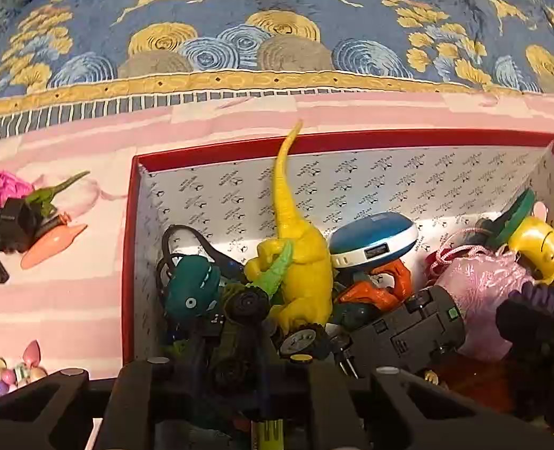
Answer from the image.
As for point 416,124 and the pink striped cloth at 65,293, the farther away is point 416,124.
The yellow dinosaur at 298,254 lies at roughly 21 cm from the camera.
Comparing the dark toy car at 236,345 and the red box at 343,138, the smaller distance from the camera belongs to the dark toy car.
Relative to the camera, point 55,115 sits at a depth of 39 cm.
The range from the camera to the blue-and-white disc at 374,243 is 21 cm.
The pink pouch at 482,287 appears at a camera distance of 20 cm.
